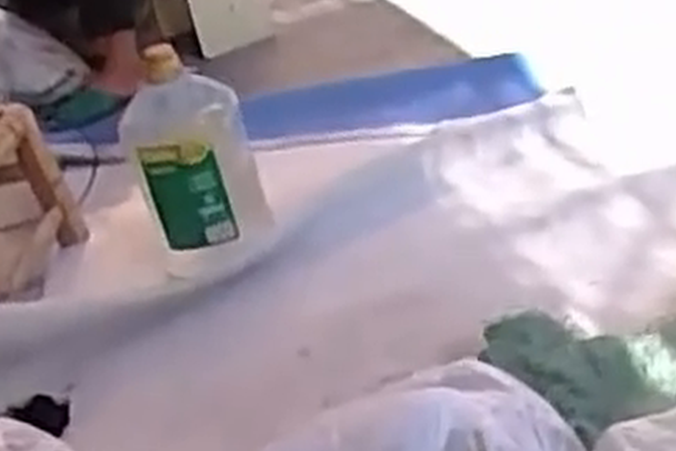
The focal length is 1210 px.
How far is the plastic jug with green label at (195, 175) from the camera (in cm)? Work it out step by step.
Edge pixels: (151, 47), (234, 268)
Physical size ≈ 34.3 cm
Apparent size = √((234 - 151)² + (268 - 47)²) = 236 px
Depth = focal length · physical size / apparent size = 1210 · 34.3 / 236 = 175.9 cm
